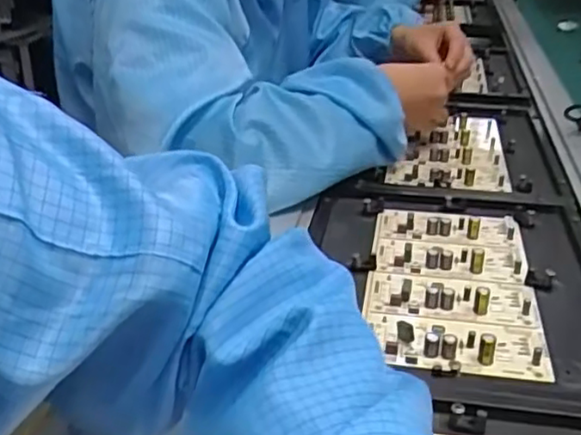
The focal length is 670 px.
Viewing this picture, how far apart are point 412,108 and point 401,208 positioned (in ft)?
0.494

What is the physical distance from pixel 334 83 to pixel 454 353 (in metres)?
0.348

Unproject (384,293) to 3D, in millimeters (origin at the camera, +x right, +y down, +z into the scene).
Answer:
(73, 59, 519)

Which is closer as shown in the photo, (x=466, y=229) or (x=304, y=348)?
(x=304, y=348)

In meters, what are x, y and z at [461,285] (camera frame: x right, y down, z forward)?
(0.134, 0.053, 0.524)

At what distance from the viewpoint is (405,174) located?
0.735 m

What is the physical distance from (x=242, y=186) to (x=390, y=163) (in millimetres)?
450

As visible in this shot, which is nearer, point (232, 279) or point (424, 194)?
point (232, 279)

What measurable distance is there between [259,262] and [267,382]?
56 mm

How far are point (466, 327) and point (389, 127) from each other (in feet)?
0.994

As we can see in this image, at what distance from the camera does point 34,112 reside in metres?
0.270

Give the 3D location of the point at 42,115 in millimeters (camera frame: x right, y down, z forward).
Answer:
(-100, -41, 270)

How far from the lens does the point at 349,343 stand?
273 mm

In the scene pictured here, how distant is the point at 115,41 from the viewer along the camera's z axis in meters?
0.639

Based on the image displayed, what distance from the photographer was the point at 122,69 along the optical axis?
0.644 metres

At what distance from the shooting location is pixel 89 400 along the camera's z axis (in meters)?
0.297

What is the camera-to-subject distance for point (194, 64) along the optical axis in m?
0.626

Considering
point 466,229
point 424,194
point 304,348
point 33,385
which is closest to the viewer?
point 33,385

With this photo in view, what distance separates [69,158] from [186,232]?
0.181 ft

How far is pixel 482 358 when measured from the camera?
444 mm

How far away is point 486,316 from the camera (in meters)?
0.496

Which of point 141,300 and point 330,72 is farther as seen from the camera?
point 330,72

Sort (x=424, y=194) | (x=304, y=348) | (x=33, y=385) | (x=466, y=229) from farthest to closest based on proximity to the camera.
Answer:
(x=424, y=194)
(x=466, y=229)
(x=304, y=348)
(x=33, y=385)
